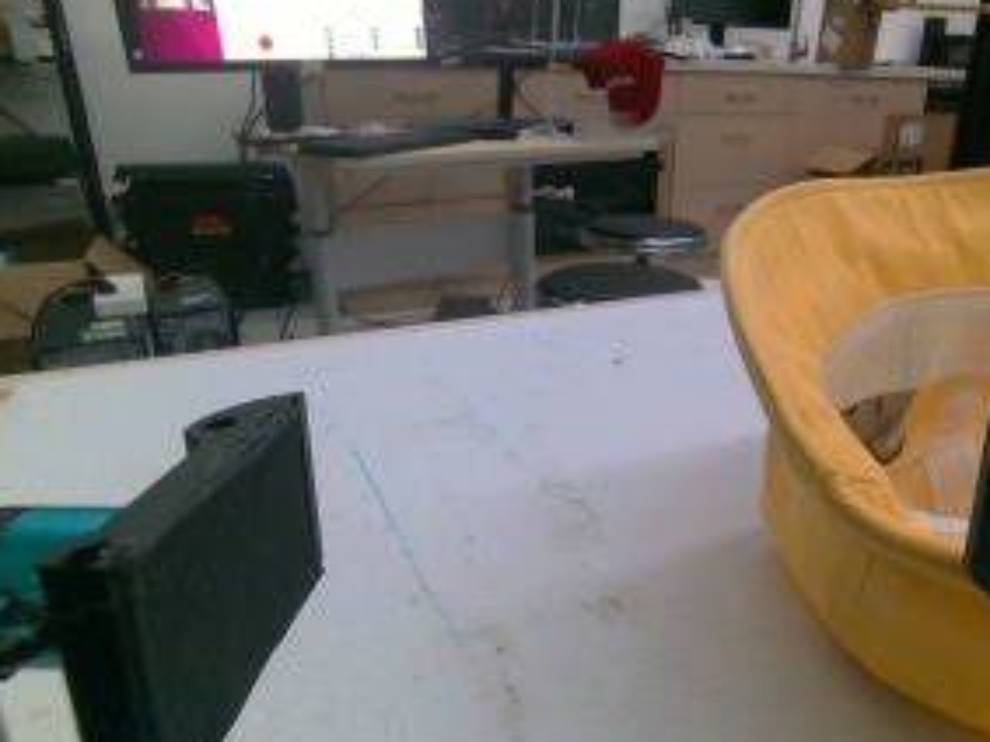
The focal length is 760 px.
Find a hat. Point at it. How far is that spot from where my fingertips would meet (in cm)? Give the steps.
Where the fingertips would meet: pixel (631, 446), depth ≈ 11.4 cm
Hat: pixel (620, 64), depth ≈ 169.6 cm
Ahead = object depth − fingertip depth = 169.6 − 11.4 = 158.2 cm
Right of the fingertips ≈ 11.1 cm
Down from the fingertips ≈ -74.8 cm
Total distance = √(ahead² + right² + down²) = √(158.2² + 11.1² + (-74.8)²) = 175.3 cm
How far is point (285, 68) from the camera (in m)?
1.558
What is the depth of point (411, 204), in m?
2.621
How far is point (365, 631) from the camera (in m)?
0.201
